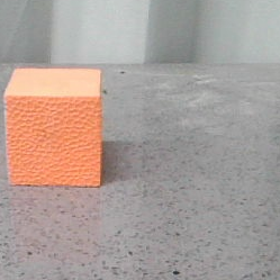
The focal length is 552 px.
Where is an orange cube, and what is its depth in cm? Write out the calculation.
Location: (53, 125)
Opposite edges: (6, 127), (101, 127)
Size in pixels = 101 - 6 = 95 px
Physical size ~ 5.9 cm
Depth = focal length * physical size / size in pixels = 552 * 5.9 / 95 = 34.3 cm
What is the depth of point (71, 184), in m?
0.363
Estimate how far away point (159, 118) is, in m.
0.481
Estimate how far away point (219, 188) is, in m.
0.361
